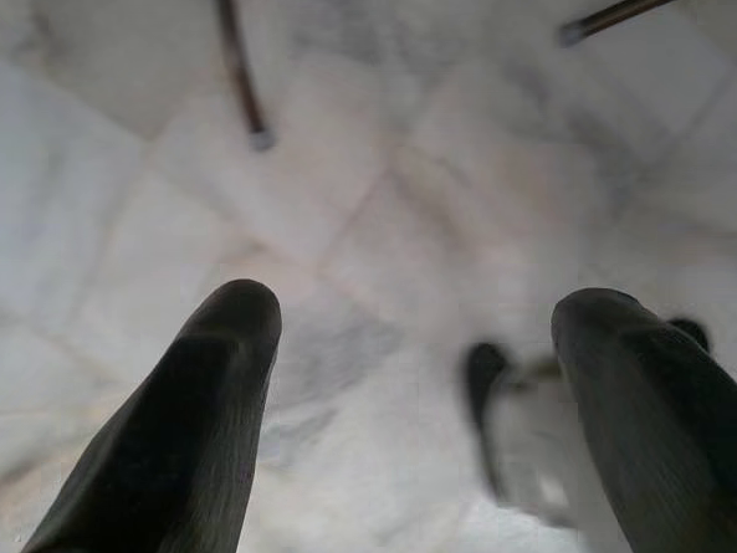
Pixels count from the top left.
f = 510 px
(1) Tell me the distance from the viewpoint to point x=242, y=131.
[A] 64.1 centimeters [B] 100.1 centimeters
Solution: A
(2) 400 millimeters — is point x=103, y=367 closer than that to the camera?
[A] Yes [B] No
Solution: B
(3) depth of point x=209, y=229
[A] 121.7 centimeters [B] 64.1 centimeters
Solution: B
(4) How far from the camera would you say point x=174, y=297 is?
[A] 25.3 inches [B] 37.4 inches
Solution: A
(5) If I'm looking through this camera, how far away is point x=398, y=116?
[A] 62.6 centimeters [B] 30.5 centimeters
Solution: A
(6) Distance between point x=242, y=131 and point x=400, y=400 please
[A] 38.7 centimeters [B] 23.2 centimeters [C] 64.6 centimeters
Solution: A
